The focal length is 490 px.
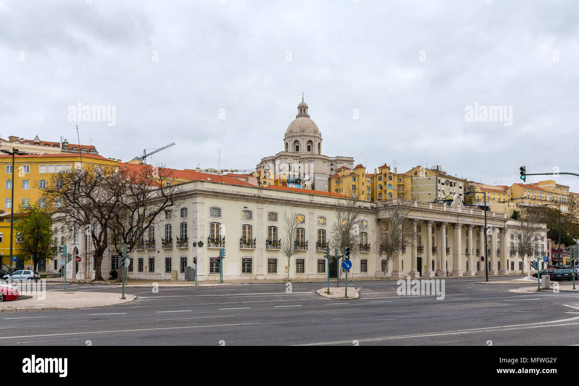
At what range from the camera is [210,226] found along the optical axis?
51312 millimetres

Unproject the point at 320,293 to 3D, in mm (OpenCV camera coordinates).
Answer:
(1985, 6535, 31812)

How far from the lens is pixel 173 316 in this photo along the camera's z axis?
18.3 m

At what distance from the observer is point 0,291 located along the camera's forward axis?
24.2 metres

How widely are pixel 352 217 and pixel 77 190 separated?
32104 millimetres

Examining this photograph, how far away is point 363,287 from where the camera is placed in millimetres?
40531

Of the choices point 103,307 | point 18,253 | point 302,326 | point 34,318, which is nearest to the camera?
point 302,326

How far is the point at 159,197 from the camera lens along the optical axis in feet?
181

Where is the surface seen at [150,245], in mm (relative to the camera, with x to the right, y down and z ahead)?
(-16208, 6146, 56938)

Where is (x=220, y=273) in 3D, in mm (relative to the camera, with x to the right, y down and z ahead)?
(-6566, 7714, 46656)

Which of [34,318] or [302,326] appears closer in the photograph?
[302,326]

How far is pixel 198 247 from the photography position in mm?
49406

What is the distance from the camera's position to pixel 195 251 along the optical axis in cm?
4981

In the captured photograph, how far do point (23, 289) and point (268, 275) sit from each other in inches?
1056

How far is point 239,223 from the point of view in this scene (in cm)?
5381

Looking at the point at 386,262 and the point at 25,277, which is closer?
the point at 25,277

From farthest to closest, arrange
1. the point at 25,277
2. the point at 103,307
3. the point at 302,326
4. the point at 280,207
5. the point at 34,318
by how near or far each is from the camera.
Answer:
the point at 280,207
the point at 25,277
the point at 103,307
the point at 34,318
the point at 302,326

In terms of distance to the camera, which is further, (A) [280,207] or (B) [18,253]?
(B) [18,253]

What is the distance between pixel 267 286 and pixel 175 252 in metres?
15.0

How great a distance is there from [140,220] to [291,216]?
1746 cm

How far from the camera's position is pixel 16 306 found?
2189 centimetres

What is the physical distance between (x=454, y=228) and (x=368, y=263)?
808 inches
